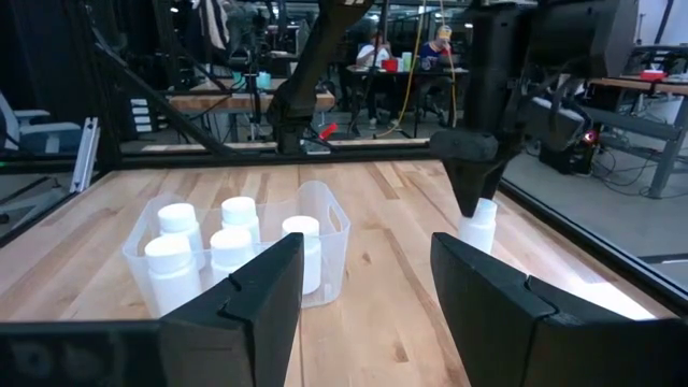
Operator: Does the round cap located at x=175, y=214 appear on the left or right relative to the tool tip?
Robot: left
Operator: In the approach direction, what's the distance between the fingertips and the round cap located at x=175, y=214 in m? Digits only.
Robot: 0.173
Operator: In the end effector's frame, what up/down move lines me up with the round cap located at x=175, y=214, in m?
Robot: 0.064 down
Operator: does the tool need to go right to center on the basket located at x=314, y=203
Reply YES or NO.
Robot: NO.
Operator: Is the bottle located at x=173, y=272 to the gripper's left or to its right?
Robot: left
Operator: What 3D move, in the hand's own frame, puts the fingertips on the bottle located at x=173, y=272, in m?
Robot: 0.147 left, 0.104 down and 0.146 forward
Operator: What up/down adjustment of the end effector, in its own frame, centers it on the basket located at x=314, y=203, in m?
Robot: 0.107 down
